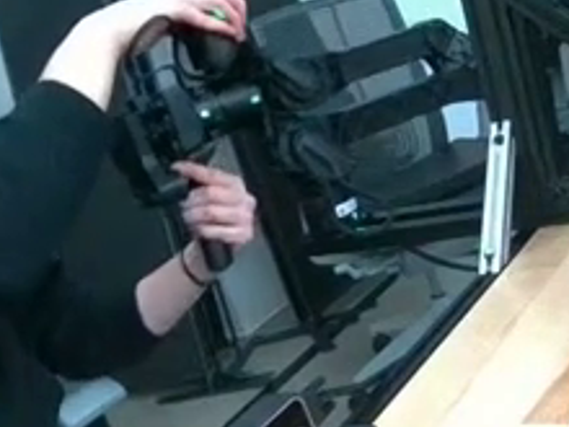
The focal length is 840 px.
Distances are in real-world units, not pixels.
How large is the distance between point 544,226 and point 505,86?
13.7cm

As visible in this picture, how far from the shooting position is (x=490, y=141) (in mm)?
780

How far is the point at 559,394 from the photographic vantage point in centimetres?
47.5

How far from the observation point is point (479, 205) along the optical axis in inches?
33.51

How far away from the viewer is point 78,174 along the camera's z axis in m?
0.67

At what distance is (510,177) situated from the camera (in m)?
0.77

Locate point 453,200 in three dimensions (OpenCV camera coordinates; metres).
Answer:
(0.181, -0.013, 0.884)

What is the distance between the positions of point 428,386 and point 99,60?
351 mm

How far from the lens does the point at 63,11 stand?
2775 mm

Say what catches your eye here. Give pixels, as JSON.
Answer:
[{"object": "handle", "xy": [184, 78]}]

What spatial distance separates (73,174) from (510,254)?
37.4 cm

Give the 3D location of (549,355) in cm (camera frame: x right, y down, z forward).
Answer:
(17.4, 9.3, 52.9)

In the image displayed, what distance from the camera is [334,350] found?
2909mm

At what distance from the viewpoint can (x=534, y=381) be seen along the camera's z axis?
500mm

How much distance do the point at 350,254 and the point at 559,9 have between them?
1.139ft
